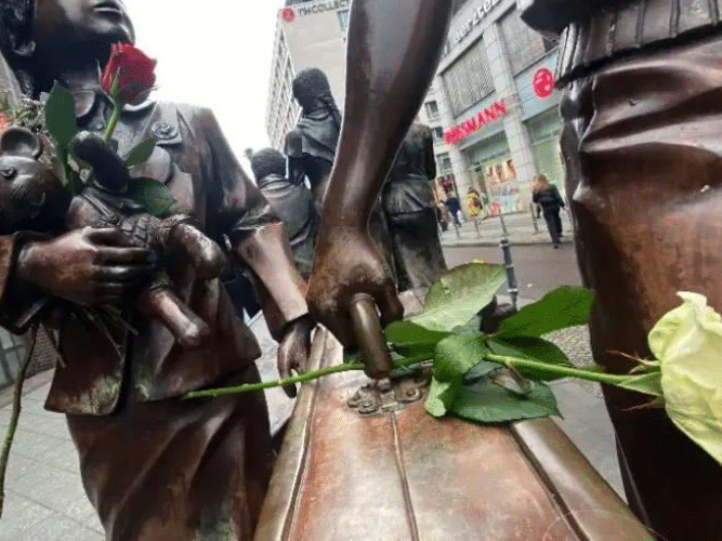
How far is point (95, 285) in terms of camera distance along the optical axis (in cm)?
118

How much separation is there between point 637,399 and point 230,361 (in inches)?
37.7

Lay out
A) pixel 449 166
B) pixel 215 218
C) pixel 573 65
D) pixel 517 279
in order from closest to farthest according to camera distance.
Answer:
pixel 573 65 → pixel 215 218 → pixel 517 279 → pixel 449 166

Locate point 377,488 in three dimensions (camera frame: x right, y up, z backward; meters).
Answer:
(0.02, -0.29, -0.78)

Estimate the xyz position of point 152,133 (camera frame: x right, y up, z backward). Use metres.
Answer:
(-0.59, 0.38, -1.60)

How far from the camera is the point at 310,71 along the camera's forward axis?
423 cm

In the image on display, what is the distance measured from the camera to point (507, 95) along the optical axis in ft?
62.7

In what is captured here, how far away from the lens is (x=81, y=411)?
4.72ft

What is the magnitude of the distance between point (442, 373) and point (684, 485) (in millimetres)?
360

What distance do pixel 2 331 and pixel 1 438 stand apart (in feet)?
13.5

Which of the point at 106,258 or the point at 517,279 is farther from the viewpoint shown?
the point at 517,279

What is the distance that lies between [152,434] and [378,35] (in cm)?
108

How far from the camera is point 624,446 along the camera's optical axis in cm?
104

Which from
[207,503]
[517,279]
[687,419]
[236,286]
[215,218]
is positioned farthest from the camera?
[517,279]

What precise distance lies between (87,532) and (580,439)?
10.1 ft

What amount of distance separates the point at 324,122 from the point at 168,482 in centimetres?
295

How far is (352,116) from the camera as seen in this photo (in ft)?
3.77

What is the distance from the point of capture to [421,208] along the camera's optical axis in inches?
150

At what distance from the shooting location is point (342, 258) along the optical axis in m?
1.12

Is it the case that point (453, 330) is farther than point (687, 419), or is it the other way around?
point (453, 330)

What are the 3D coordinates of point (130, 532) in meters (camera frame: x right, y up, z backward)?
(-0.61, -0.69, -1.50)

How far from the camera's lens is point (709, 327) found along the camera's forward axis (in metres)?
0.59

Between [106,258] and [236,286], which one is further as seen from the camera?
[236,286]
